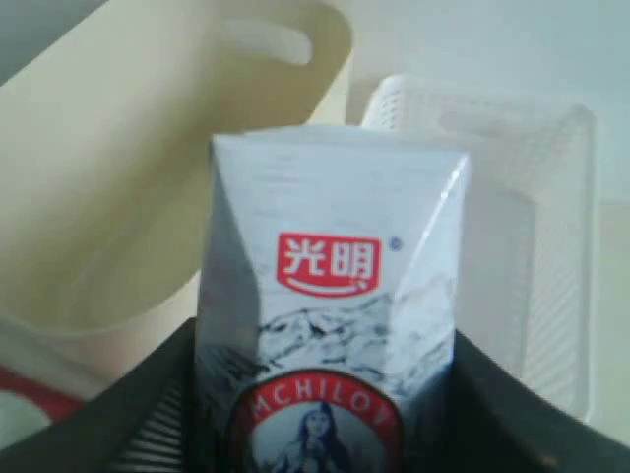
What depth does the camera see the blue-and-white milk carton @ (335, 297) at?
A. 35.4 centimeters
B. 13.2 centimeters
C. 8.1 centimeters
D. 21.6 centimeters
C. 8.1 centimeters
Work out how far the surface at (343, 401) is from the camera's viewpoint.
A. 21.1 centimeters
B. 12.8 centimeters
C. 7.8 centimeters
C. 7.8 centimeters
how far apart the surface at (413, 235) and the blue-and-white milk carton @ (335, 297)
1.7 centimeters
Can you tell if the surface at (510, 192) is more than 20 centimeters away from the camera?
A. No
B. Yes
B. Yes
